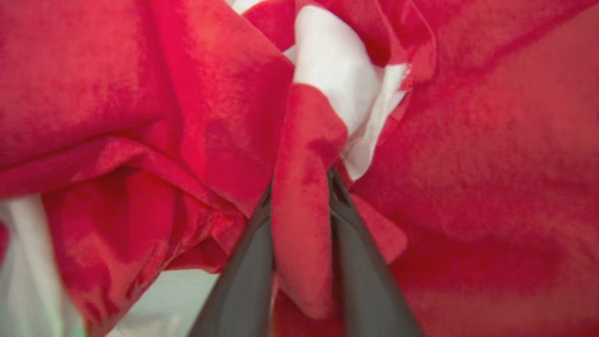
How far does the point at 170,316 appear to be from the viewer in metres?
0.13
